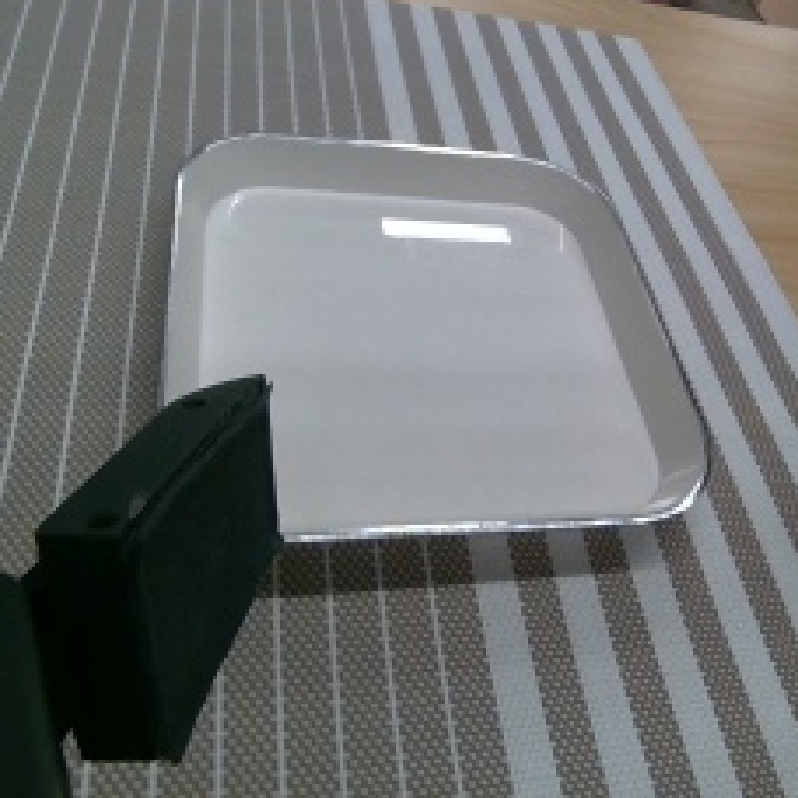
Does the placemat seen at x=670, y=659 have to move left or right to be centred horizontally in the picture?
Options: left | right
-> left
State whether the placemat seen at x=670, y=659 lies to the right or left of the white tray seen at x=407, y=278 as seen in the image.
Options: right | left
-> right
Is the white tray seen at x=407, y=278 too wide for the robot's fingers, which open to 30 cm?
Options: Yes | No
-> No
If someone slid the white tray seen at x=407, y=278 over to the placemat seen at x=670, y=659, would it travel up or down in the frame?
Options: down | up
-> down
